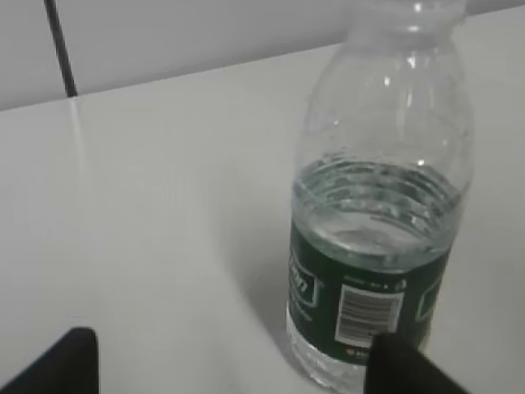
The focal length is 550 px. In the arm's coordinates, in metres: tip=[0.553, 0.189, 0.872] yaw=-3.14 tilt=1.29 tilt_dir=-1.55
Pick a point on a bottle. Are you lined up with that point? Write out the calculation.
Bottle: at (378, 189)
Going straight down, the gripper lands: below the image
Offset right in the image ≈ 0.047 m
Offset up in the image ≈ 0.076 m
Image right, in the arm's axes = (cos(yaw), sin(yaw)) = (cos(-3.14), sin(-3.14)) = (-1.000, -0.002)
Image up, in the arm's axes = (-sin(yaw), cos(yaw)) = (0.002, -1.000)
Move = offset right × image right + offset up × image up = 0.047 × (-1.000, -0.002) + 0.076 × (0.002, -1.000) = (-0.047, -0.076) m
Target = tip + move = (0.553, 0.189) + (-0.047, -0.076) = (0.506, 0.113) m
Distance to move = √((-0.047)² + (-0.076)²) = 0.089 m
Lined up (within 0.02 m)? 0.089 ≥ 0.02, so no
